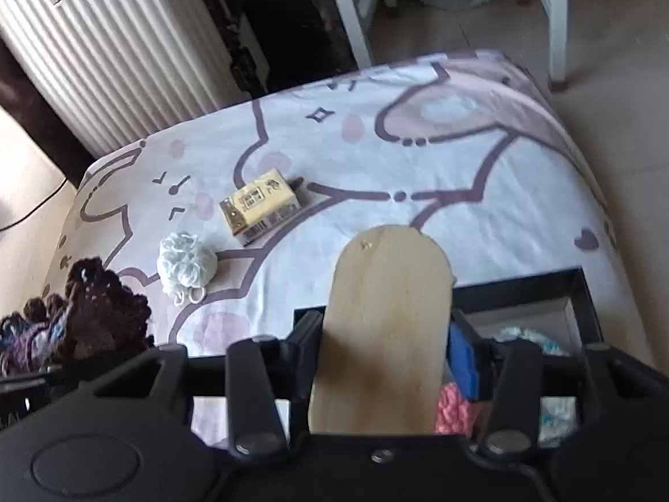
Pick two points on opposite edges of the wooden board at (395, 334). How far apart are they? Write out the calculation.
True span ≈ 3.7 cm
Opposite edges: (323, 323), (446, 342)
Span in pixels = sqrt((446 - 323)^2 + (342 - 323)^2) = 124 px
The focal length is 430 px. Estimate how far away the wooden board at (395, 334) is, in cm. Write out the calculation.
Distance from the camera = focal length * true span / span in pixels = 430 * 3.7 / 124 = 12.8 cm
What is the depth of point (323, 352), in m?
0.121
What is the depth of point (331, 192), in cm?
44.3
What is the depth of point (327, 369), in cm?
11.9
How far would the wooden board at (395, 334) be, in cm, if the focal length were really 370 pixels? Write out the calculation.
Distance from the camera = focal length * true span / span in pixels = 370 * 3.7 / 124 = 11.0 cm
